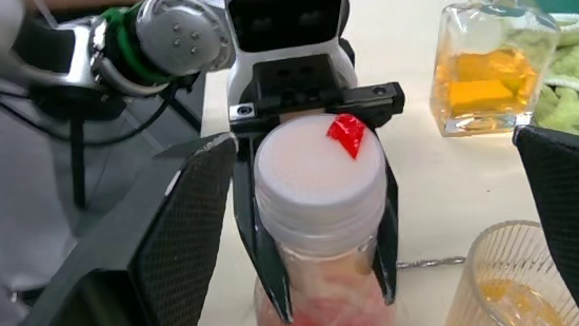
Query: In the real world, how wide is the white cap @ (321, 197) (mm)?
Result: about 36 mm
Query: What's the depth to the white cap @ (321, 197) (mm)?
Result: about 107 mm
